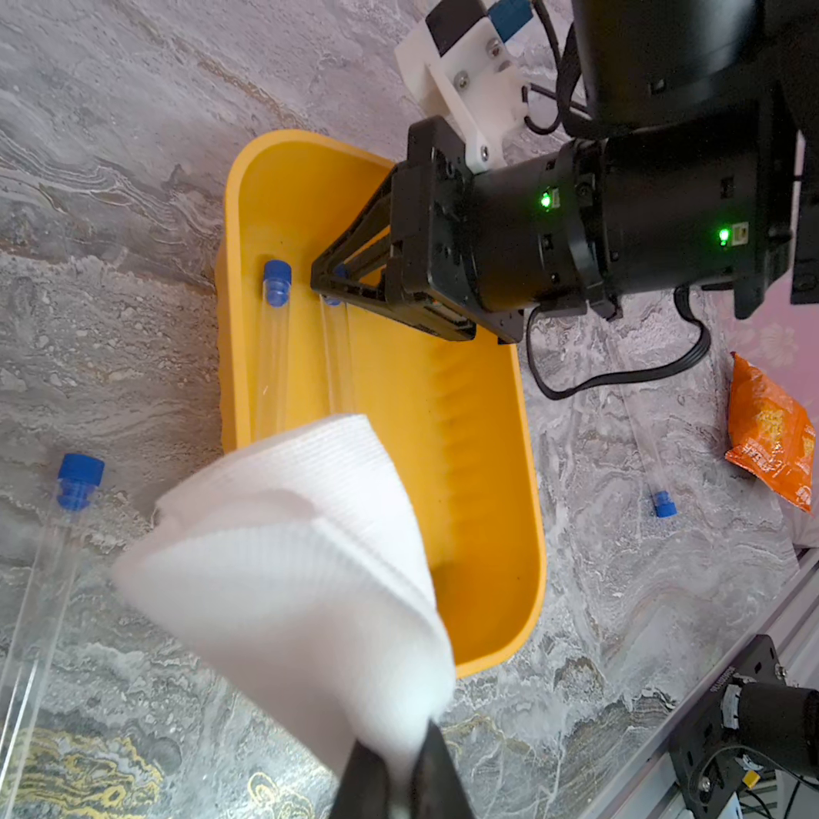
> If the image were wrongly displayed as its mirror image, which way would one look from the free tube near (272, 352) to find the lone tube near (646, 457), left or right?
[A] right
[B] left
B
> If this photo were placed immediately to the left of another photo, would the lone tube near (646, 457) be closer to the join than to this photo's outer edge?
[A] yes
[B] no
A
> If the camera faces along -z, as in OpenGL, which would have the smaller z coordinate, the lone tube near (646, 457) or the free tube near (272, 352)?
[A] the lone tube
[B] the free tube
A
